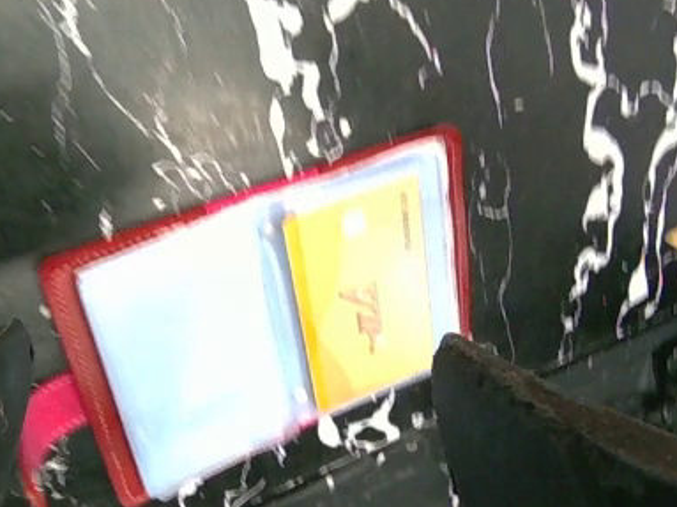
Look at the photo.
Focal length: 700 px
Input: Need depth of the spot at <121, 357> from the camera.
Output: 21.9 cm.
Input: Determine whether the spot at <145, 221> is positioned farther from the camera than the spot at <554, 48>.
Output: Nope.
Input: What's the 3D distance the spot at <121, 357> to the spot at <15, 205>?
Output: 5.9 cm.
